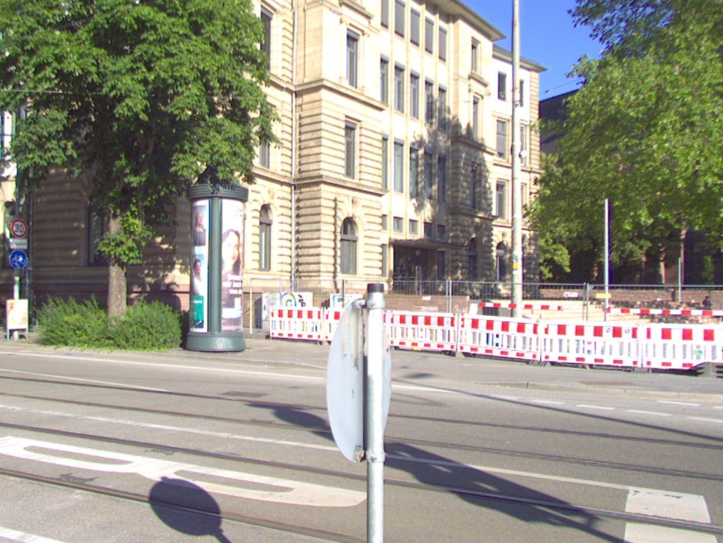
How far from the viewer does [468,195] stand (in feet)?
153

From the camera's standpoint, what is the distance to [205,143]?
19.8 meters

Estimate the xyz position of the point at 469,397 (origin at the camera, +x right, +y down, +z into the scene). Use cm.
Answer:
(163, 191, 1113)

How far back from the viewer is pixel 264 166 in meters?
32.7

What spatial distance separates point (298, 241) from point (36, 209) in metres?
12.3

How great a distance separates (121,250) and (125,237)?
0.39 metres

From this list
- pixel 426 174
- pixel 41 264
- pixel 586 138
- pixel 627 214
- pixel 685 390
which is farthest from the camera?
pixel 426 174

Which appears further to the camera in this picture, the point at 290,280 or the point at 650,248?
the point at 650,248

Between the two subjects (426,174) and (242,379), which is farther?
(426,174)

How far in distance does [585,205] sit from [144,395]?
2462cm

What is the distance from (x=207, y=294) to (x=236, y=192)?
274 cm

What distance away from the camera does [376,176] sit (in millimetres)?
36859

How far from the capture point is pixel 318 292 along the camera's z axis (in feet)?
106

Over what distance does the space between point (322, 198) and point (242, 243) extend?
575 inches

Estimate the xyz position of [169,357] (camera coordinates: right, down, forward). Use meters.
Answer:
(-4.88, 2.15, 17.02)

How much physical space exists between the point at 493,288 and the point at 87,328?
3839 cm

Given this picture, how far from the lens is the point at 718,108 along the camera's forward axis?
88.4 ft

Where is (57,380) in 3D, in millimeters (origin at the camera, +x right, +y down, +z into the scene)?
(-5327, 1865, 11426)

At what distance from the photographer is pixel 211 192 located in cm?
1776

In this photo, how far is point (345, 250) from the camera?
35.1 meters

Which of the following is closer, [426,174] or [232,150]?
[232,150]

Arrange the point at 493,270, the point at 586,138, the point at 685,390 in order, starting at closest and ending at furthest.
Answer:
the point at 685,390 → the point at 586,138 → the point at 493,270

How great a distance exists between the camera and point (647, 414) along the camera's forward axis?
31.9 ft
